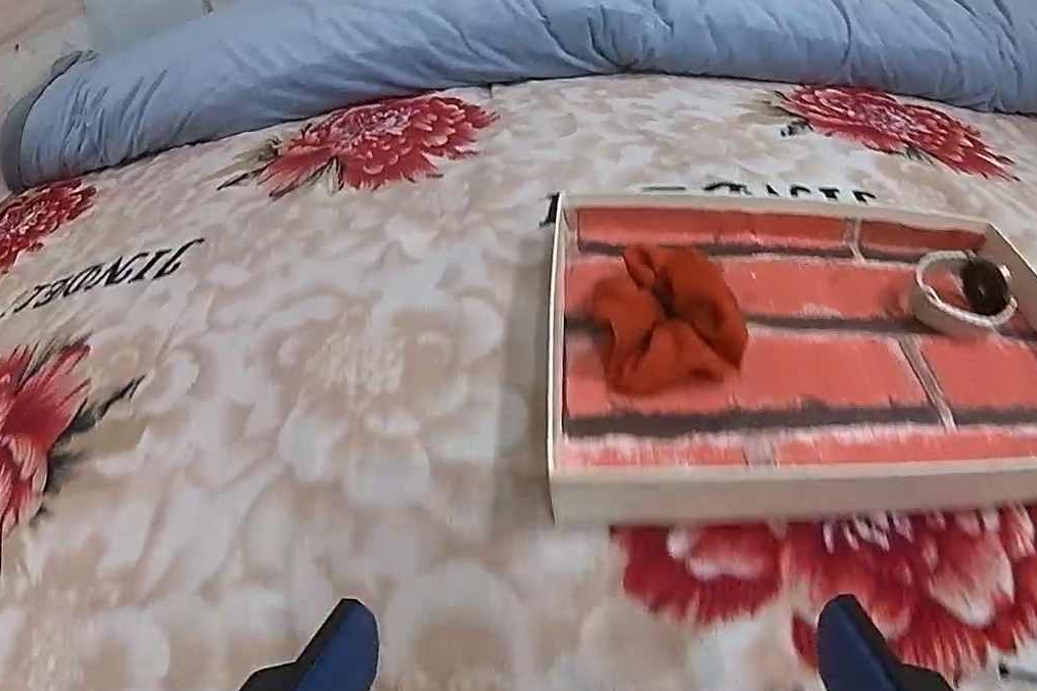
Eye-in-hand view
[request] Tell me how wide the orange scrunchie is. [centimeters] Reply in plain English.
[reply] The estimated width of the orange scrunchie is 6.3 cm.
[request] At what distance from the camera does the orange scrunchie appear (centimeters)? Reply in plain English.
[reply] From the lens, the orange scrunchie is about 30.4 cm away.
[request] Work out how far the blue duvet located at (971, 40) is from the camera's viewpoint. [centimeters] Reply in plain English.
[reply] The blue duvet lies at roughly 62.8 cm from the camera.
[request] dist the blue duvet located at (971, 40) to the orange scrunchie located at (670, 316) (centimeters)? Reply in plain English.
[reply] distance from the blue duvet located at (971, 40) to the orange scrunchie located at (670, 316) is roughly 76.3 cm
